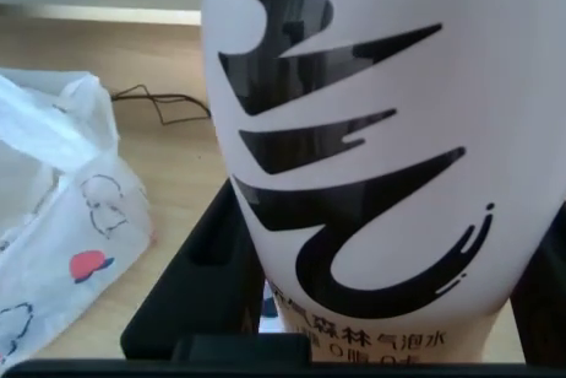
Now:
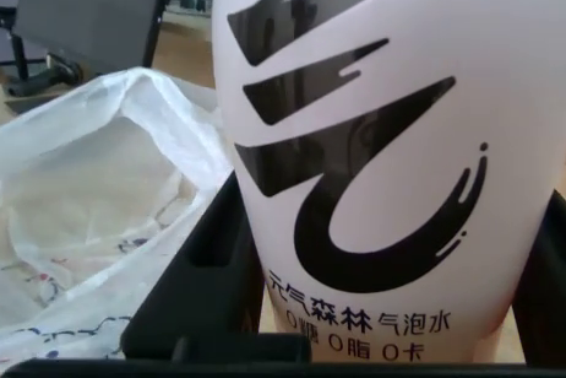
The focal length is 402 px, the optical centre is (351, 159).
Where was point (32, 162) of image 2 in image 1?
out of view
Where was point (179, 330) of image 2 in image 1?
on the gripper
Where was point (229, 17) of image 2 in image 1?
moved
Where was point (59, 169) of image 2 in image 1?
out of view
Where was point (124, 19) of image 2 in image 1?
out of view
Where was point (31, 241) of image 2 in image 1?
out of view
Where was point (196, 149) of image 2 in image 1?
[50, 136]
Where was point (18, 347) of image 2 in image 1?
out of view
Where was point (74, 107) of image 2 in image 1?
out of view
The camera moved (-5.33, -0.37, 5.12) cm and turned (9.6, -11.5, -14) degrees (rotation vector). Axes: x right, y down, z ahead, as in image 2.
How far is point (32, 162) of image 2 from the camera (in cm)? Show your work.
Match in image 1: out of view, so can't triangulate
Estimated depth ~ 39.3 cm
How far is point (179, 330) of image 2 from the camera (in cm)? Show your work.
Match in image 1: it moves with the camera, so can't triangulate
Estimated depth ~ 6.4 cm
